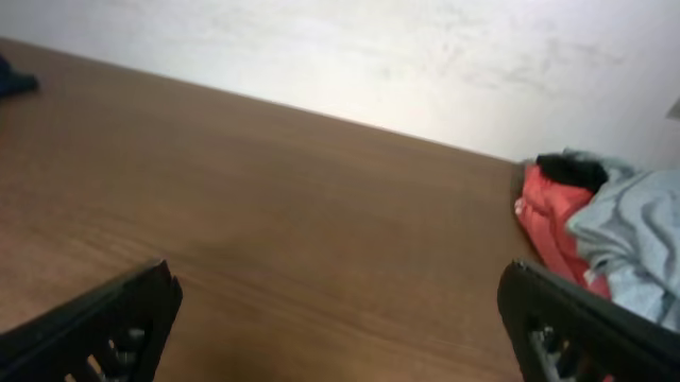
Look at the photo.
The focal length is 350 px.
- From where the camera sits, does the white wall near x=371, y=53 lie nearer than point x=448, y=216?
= No
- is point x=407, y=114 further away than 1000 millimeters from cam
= No
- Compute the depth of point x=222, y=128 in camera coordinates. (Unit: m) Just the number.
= 0.537
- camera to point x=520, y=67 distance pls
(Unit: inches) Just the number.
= 20.3
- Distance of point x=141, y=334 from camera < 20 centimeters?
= Yes
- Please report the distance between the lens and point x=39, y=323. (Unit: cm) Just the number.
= 6.0
